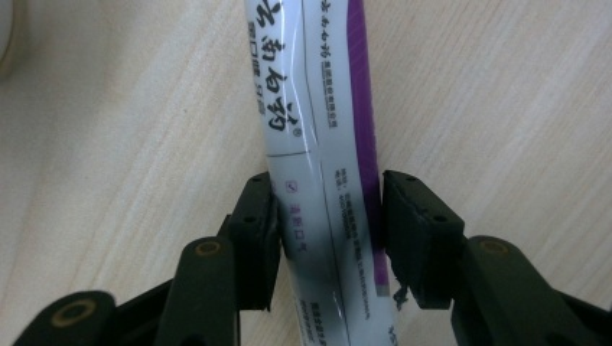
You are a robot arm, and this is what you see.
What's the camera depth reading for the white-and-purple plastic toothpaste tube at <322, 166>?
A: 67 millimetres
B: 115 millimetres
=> A: 67 millimetres
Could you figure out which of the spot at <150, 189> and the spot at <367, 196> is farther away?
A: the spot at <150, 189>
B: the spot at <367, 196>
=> A: the spot at <150, 189>
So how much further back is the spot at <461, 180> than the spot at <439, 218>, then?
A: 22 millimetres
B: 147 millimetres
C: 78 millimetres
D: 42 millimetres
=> D: 42 millimetres
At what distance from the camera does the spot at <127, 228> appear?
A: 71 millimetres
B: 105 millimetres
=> B: 105 millimetres
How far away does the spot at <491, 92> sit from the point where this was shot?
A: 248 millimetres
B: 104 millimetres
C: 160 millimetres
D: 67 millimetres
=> B: 104 millimetres
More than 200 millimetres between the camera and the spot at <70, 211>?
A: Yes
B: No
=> B: No
